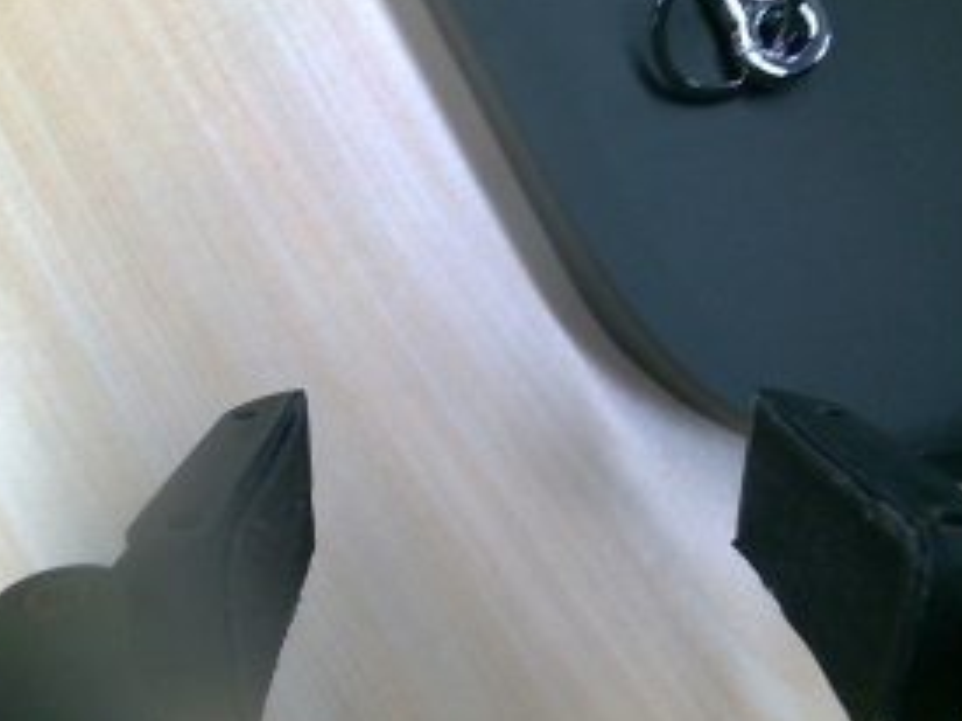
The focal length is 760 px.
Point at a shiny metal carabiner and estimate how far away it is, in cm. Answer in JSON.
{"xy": [767, 22], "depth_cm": 15.7}
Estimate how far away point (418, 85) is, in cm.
16.1
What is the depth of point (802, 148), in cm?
16.0
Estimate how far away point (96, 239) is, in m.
0.16
